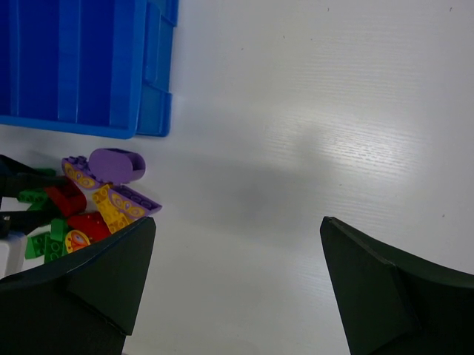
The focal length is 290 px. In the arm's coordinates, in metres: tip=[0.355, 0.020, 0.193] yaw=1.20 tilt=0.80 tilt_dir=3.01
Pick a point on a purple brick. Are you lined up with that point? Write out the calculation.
Purple brick: at (137, 206)
Spot straight below the gripper: (278, 185)
Gap right in the image ~ -0.171 m
Gap up in the image ~ -0.027 m
Image right, in the arm's axes = (cos(yaw), sin(yaw)) = (cos(1.20), sin(1.20)) = (0.362, 0.932)
Image up, in the arm's axes = (-sin(yaw), cos(yaw)) = (-0.932, 0.362)
Move = gap right * image right + gap up * image up = -0.171 * (0.362, 0.932) + (-0.027) * (-0.932, 0.362) = (-0.037, -0.169) m
Target = tip + move = (0.355, 0.020) + (-0.037, -0.169) = (0.318, -0.149) m
Distance to move = sqrt((-0.037)**2 + (-0.169)**2) = 0.173 m
Lined up (within 0.02 m)? 0.173 >= 0.02, so no
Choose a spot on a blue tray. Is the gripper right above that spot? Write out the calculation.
Blue tray: at (86, 63)
Spot straight below the gripper: (278, 185)
Gap right in the image ~ -0.215 m
Gap up in the image ~ 0.143 m
Image right, in the arm's axes = (cos(yaw), sin(yaw)) = (cos(1.20), sin(1.20)) = (0.362, 0.932)
Image up, in the arm's axes = (-sin(yaw), cos(yaw)) = (-0.932, 0.362)
Move = gap right * image right + gap up * image up = -0.215 * (0.362, 0.932) + 0.143 * (-0.932, 0.362) = (-0.211, -0.149) m
Target = tip + move = (0.355, 0.020) + (-0.211, -0.149) = (0.144, -0.129) m
Distance to move = sqrt((-0.211)**2 + (-0.149)**2) = 0.258 m
Lined up (within 0.02 m)? 0.258 >= 0.02, so no
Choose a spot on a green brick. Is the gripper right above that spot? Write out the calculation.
Green brick: at (35, 244)
Spot straight below the gripper: (278, 185)
Gap right in the image ~ -0.341 m
Gap up in the image ~ -0.089 m
Image right, in the arm's axes = (cos(yaw), sin(yaw)) = (cos(1.20), sin(1.20)) = (0.362, 0.932)
Image up, in the arm's axes = (-sin(yaw), cos(yaw)) = (-0.932, 0.362)
Move = gap right * image right + gap up * image up = -0.341 * (0.362, 0.932) + (-0.089) * (-0.932, 0.362) = (-0.040, -0.350) m
Target = tip + move = (0.355, 0.020) + (-0.040, -0.350) = (0.315, -0.330) m
Distance to move = sqrt((-0.040)**2 + (-0.350)**2) = 0.352 m
Lined up (within 0.02 m)? 0.352 >= 0.02, so no
